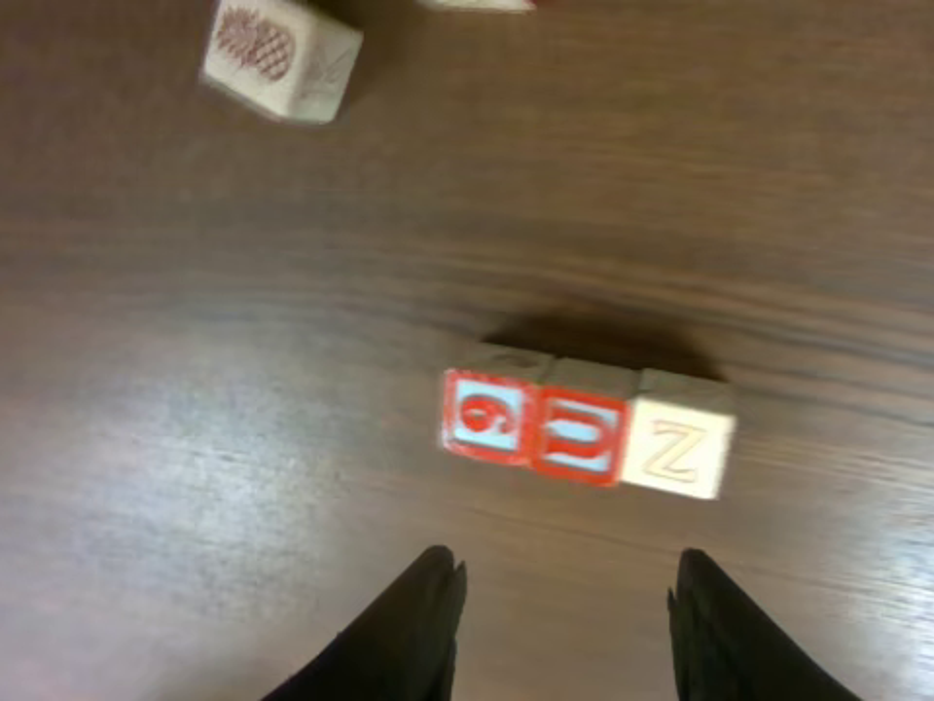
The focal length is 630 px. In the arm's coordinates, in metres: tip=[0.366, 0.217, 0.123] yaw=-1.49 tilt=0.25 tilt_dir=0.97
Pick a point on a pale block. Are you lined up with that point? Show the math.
Pale block: pixel (281, 55)
Where the gripper would land: (638, 350)
Offset right in the picture ≈ -0.104 m
Offset up in the picture ≈ 0.092 m
Picture right, in the arm's axes = (cos(yaw), sin(yaw)) = (cos(-1.49), sin(-1.49)) = (0.081, -0.997)
Picture up, in the arm's axes = (-sin(yaw), cos(yaw)) = (0.997, 0.081)
Move = offset right × picture right + offset up × picture up = -0.104 × (0.081, -0.997) + 0.092 × (0.997, 0.081) = (0.083, 0.111) m
New position = tip + move = (0.366, 0.217) + (0.083, 0.111) = (0.449, 0.328) m
Length of the move = √(0.083² + 0.111²) = 0.139 m
Lined up (within 0.02 m)? 0.139 ≥ 0.02, so no
